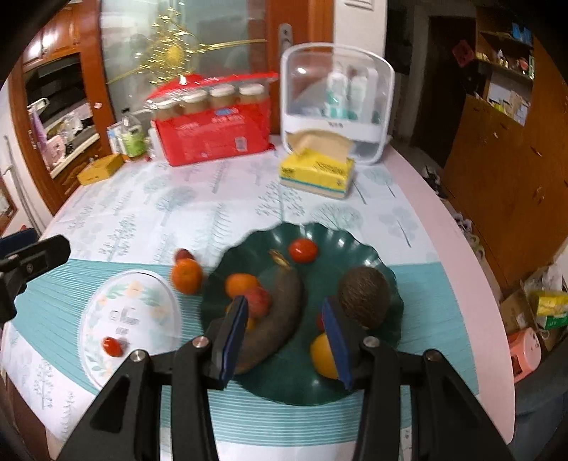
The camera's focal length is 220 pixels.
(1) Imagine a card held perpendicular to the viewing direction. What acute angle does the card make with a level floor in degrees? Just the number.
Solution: 45
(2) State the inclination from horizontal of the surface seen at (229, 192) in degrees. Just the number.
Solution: 0
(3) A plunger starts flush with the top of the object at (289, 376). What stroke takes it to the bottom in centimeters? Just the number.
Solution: 2.0
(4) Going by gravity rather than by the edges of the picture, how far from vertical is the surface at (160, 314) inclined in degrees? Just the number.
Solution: 90
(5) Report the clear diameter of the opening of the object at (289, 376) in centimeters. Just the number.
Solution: 22.6
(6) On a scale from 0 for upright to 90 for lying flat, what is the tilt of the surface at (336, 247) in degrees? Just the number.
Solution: 62
